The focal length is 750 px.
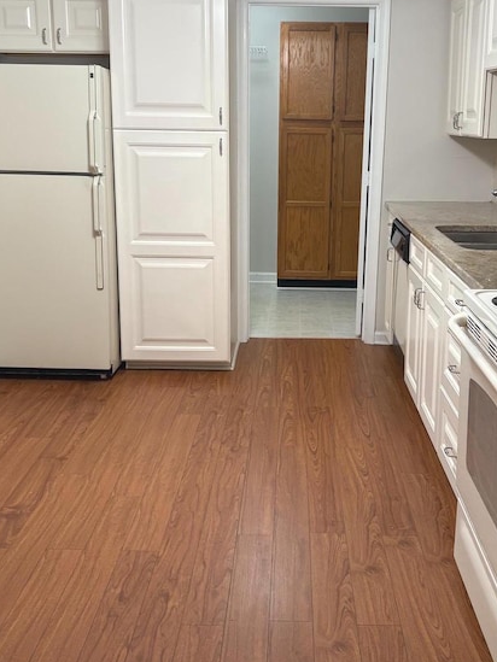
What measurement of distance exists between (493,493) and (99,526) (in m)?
1.40

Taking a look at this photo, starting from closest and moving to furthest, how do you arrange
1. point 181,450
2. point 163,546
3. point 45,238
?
point 163,546 < point 181,450 < point 45,238

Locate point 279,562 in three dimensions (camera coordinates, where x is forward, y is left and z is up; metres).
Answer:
(2.46, -0.10, -0.74)

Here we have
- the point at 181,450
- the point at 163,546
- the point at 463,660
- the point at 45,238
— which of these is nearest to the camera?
the point at 463,660

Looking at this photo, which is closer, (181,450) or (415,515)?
(415,515)

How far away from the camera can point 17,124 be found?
3725 millimetres

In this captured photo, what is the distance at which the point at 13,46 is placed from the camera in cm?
397

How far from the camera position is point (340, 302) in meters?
5.86

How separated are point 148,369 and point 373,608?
7.56 ft

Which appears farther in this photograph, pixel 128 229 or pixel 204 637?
pixel 128 229

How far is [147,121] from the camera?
3826 mm

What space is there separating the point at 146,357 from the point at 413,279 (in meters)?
1.53

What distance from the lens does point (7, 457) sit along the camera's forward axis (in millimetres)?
3214

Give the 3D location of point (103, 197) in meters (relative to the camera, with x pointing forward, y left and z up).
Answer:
(3.84, 0.74, 0.69)

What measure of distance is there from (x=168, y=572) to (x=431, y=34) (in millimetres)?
3334

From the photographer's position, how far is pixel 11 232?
3.88 meters

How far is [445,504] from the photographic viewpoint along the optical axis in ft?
9.16

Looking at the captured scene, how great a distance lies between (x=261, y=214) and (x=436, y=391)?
3.62m

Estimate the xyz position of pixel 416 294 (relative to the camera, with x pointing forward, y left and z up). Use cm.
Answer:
(340, -77, 17)

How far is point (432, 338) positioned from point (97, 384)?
6.08 feet

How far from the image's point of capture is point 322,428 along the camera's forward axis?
3475mm

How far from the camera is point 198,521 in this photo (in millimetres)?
2706
